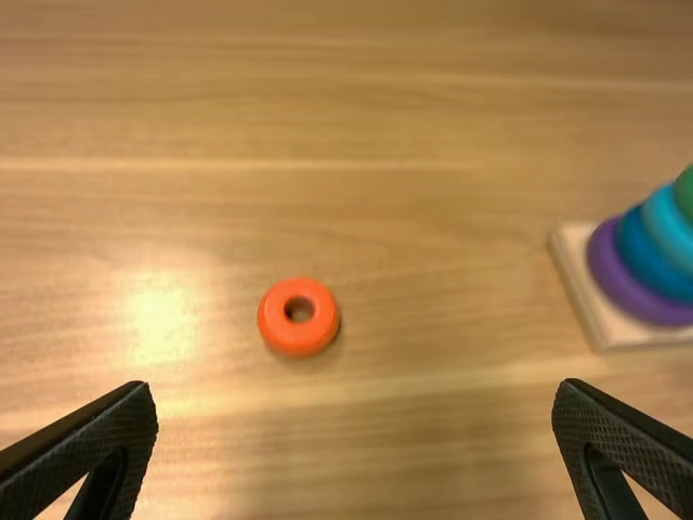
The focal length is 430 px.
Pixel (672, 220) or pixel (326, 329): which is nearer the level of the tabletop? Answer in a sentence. It's pixel (326, 329).
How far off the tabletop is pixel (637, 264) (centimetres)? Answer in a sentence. It's 5.2 centimetres up.
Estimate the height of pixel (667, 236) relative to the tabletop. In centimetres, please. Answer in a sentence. Its height is 7.4 centimetres.
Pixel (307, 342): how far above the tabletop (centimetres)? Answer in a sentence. Its height is 1.8 centimetres.
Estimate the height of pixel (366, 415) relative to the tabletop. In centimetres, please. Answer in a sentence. It's 0.0 centimetres up.
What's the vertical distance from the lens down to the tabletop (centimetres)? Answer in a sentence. It's 22.4 centimetres up.
